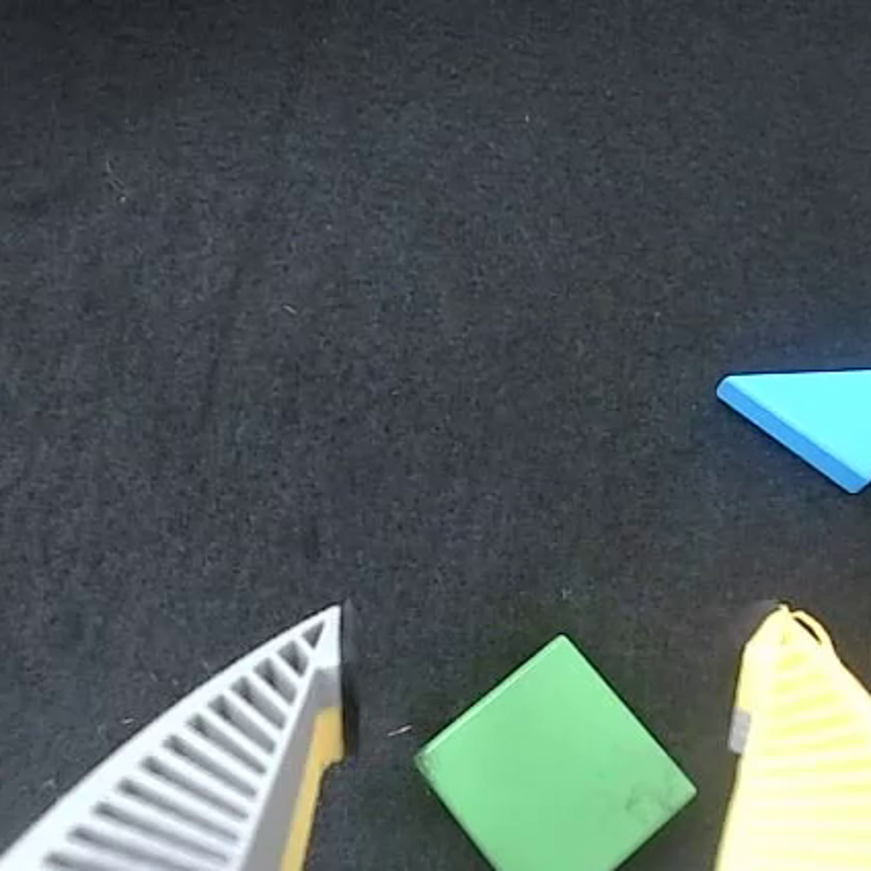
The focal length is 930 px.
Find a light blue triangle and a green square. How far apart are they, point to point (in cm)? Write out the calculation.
Light blue triangle: pixel (843, 411), depth ≈ 18.7 cm
Green square: pixel (555, 777), depth ≈ 16.1 cm
Gap across the image ≈ 8.9 cm
Depth gap = 18.7 − 16.1 = 2.6 cm
Distance = √(gap across the image² + depth gap²) = √(8.9² + 2.6²) = 9.3 cm
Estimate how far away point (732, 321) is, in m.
0.203
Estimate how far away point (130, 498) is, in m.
0.190
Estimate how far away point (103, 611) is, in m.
0.182
